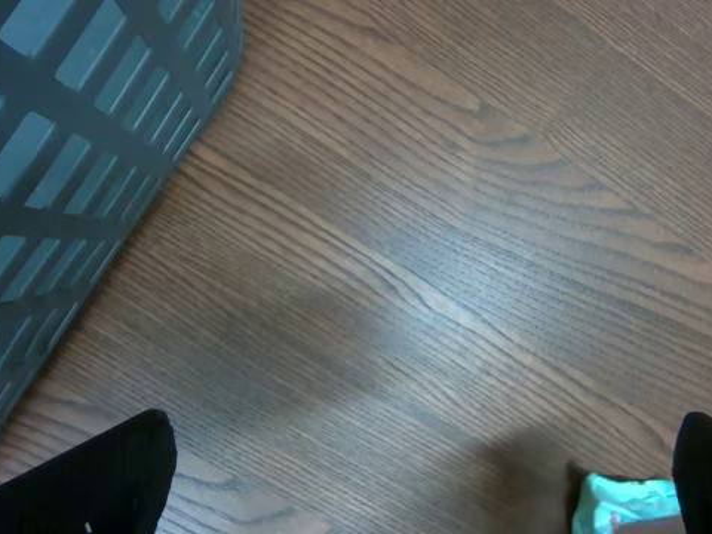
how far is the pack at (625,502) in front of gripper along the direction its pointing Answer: about 15.2 centimeters
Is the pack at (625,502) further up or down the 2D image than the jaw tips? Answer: down
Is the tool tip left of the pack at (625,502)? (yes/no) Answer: yes
